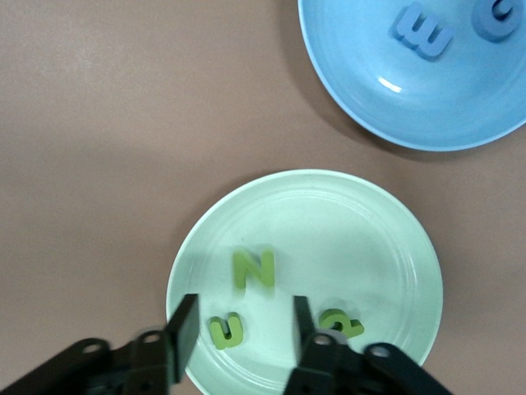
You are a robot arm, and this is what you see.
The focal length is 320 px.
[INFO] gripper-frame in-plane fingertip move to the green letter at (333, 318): 6.1 centimetres right, 3.2 centimetres down
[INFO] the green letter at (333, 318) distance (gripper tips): 9.8 centimetres
